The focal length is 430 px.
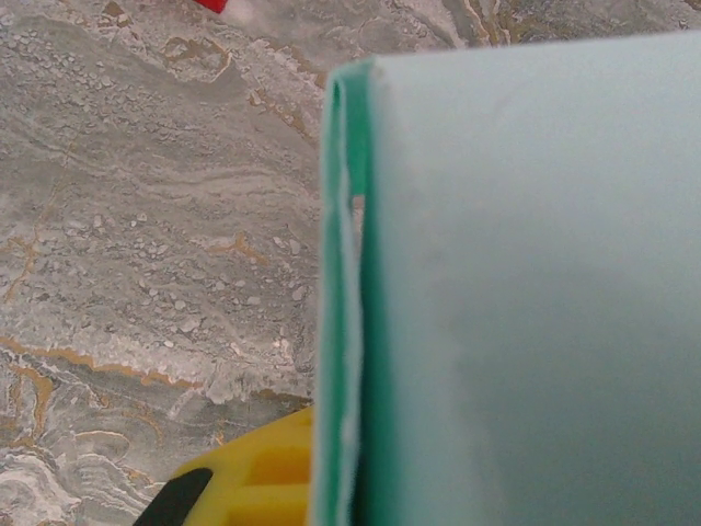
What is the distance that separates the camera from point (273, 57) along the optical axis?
0.516 feet

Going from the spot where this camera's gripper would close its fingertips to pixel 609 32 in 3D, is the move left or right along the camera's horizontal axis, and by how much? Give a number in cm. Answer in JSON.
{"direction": "right", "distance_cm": 11.3}

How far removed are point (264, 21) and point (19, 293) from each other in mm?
125

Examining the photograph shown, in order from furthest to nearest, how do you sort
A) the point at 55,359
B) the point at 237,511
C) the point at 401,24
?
the point at 401,24 > the point at 55,359 > the point at 237,511

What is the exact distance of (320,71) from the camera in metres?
0.16

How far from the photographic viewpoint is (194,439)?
146 mm

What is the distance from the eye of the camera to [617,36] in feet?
0.63

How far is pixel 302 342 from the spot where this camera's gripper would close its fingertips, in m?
0.07

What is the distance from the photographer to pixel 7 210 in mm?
136

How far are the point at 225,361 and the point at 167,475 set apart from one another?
0.137 ft

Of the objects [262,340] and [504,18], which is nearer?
[262,340]

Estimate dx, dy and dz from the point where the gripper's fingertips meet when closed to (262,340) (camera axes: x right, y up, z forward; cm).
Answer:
(-3.4, 0.8, 5.9)

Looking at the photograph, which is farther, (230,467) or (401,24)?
(401,24)

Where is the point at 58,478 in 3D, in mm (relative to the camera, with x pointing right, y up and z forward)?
(-95, -69, 136)

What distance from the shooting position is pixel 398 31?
0.554ft

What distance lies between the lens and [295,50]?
159mm

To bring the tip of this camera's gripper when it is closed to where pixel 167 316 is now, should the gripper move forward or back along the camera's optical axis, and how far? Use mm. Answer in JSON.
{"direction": "forward", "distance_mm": 52}

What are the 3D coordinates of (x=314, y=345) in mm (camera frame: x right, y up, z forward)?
(-15, -30, 156)

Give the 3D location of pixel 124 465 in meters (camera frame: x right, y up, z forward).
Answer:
(-0.076, -0.066, 0.140)

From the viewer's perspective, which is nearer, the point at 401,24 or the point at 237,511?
the point at 237,511

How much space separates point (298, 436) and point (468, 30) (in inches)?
6.76

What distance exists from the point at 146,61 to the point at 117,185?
0.04m

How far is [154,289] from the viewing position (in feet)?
0.47

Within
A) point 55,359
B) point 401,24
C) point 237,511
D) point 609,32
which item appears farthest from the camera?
point 609,32

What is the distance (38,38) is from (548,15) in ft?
0.64

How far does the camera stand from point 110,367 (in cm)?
14.1
